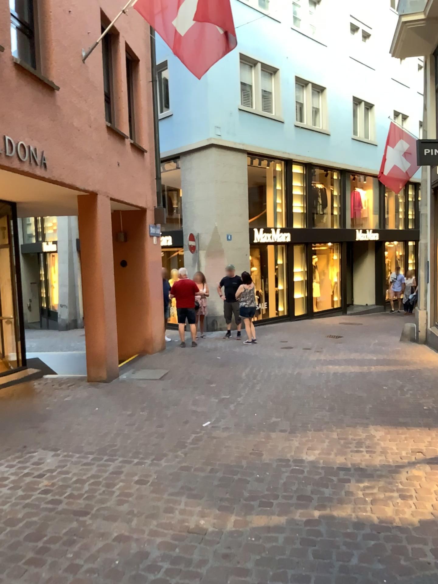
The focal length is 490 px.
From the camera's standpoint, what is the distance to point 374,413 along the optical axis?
4840 mm

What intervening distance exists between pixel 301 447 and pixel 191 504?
1320 mm

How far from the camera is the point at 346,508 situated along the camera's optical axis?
2820 millimetres

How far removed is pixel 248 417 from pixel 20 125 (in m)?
3.58

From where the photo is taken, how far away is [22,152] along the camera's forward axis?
466cm

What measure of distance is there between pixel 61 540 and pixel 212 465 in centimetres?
134

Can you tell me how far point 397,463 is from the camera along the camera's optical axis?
3.52 m

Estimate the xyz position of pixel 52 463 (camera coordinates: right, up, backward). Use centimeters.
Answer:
(-119, -128, -352)

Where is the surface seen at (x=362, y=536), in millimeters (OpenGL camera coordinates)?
(742, -1286, -2502)

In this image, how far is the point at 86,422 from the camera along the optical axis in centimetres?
461

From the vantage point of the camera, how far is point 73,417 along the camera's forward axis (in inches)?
186

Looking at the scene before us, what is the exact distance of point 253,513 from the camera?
2.79m

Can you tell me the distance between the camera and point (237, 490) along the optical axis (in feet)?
10.2

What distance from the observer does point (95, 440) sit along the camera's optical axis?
408cm

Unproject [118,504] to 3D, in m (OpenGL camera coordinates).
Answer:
(-0.59, -1.29, -2.88)
